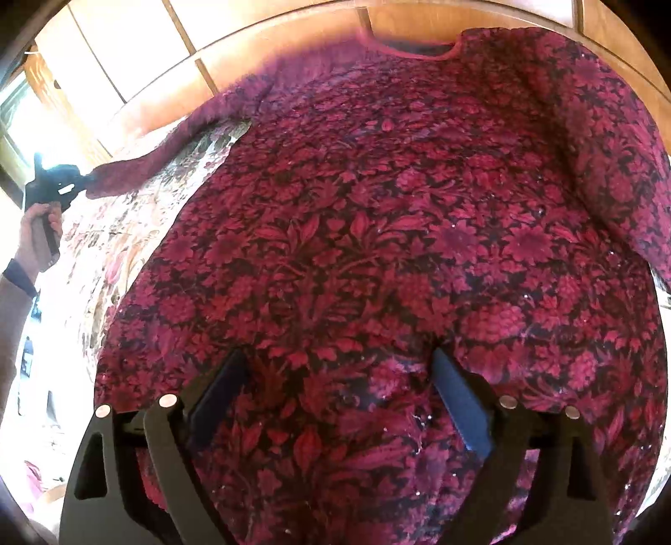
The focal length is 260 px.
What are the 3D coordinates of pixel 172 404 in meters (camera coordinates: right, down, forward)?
(-0.056, 0.043, 0.068)

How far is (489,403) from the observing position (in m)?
0.068

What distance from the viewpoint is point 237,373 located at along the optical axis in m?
0.110

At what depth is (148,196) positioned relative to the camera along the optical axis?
29.3cm

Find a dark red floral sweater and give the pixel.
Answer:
(399,231)

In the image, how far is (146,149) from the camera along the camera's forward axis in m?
0.424

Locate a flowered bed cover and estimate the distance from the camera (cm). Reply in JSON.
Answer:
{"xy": [126, 235], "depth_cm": 26.4}

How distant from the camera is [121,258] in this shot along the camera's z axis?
0.790 feet

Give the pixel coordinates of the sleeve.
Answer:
[168, 159]

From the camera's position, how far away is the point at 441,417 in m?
0.095

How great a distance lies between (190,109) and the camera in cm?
48.4

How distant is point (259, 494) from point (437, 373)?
108 mm

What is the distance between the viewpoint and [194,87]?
0.422 meters

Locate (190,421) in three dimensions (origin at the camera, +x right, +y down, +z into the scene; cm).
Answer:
(-4.8, 4.8, 6.6)
